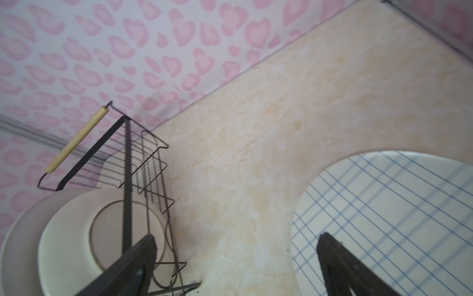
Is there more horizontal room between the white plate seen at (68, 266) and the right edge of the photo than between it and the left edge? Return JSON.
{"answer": "yes"}
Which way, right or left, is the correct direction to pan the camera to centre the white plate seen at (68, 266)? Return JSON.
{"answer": "left"}
